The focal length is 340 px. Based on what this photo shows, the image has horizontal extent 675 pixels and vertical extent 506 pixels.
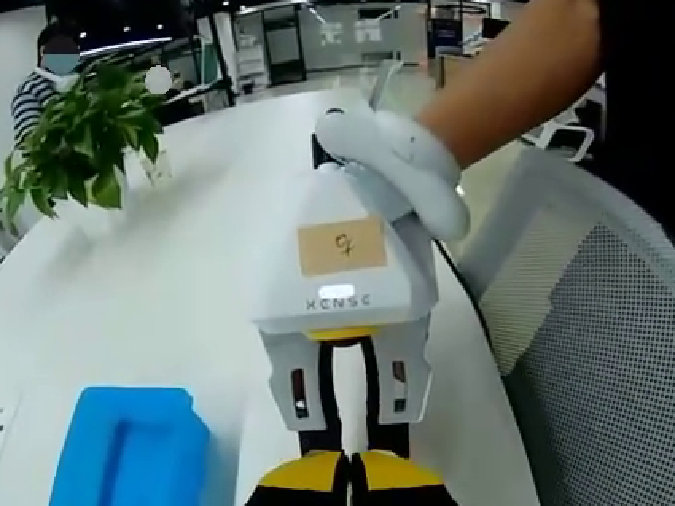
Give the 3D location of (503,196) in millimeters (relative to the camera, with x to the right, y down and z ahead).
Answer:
(169, -63, 313)

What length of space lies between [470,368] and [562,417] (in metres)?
0.093

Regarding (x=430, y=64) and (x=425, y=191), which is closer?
(x=425, y=191)

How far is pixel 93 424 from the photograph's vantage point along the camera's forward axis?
8.14 inches

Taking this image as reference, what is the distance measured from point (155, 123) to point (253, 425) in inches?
21.99

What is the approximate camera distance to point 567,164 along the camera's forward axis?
9.58 inches

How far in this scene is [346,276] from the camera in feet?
0.310

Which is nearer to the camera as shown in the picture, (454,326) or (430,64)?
(454,326)

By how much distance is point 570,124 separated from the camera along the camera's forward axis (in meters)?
1.487

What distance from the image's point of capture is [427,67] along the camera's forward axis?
5267 mm

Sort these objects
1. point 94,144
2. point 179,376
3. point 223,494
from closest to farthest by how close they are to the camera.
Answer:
1. point 223,494
2. point 179,376
3. point 94,144

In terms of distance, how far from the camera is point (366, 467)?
0.085 meters

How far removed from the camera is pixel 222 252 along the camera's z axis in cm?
44.6

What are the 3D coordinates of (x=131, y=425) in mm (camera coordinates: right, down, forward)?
(-193, 150, 236)

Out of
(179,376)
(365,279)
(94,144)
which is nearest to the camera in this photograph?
(365,279)

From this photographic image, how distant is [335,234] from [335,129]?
0.034m

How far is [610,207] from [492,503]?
24.1 cm

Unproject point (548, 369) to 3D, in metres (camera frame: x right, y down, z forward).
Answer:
(0.184, 0.096, 0.238)

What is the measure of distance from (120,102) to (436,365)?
639mm

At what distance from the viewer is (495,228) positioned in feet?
1.069

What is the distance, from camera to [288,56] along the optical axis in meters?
5.419

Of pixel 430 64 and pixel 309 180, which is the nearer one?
pixel 309 180

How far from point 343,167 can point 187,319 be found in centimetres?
31.3
